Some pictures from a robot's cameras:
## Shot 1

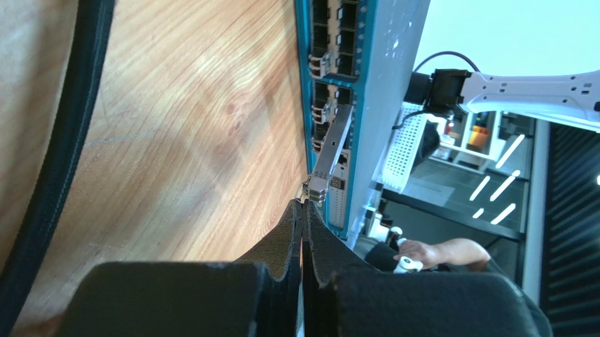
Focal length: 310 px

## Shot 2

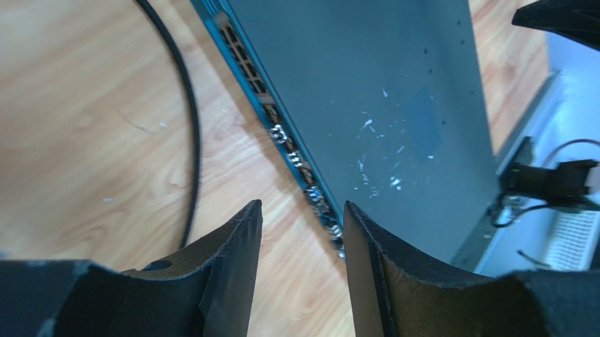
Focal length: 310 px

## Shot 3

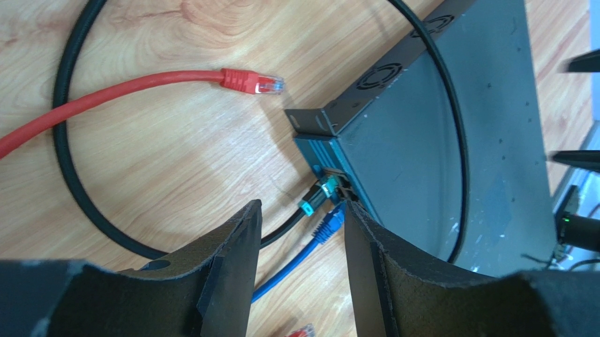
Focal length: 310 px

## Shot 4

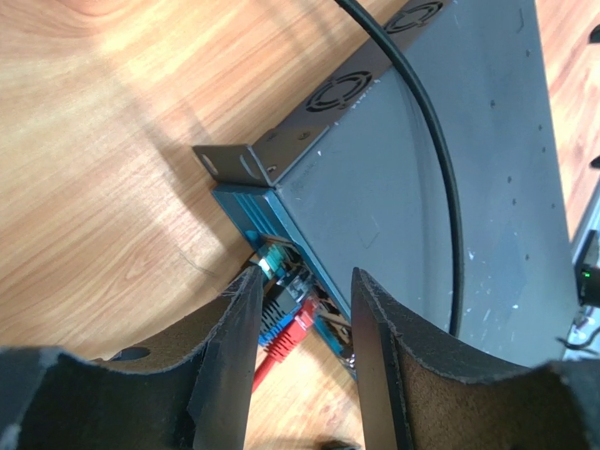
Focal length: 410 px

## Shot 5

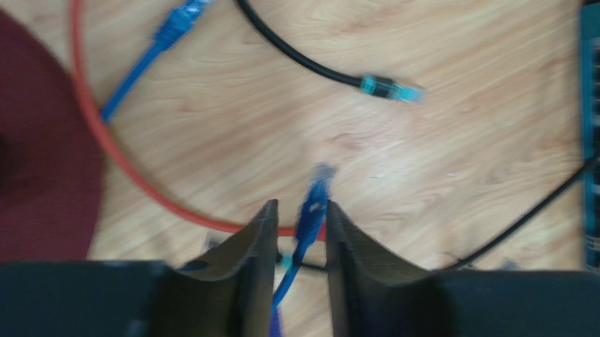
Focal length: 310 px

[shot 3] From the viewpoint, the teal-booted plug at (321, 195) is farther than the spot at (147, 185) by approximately 1.9 inches.
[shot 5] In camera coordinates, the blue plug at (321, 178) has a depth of 9.0 inches.
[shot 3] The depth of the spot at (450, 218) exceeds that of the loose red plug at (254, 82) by 3.9 inches.
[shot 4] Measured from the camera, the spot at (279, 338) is 8.1 inches away.
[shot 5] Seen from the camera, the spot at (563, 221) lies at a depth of 11.7 inches.
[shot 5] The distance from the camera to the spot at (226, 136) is 8.1 inches.
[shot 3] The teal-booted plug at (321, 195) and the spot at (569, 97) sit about 24.1 inches from each other.
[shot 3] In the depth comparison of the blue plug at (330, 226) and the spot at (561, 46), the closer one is the blue plug at (330, 226).
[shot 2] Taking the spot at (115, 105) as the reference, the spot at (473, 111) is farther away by 7.8 inches.
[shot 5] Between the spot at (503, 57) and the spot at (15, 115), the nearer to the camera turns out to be the spot at (15, 115).
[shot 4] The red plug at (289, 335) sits 8.2 inches from the camera.
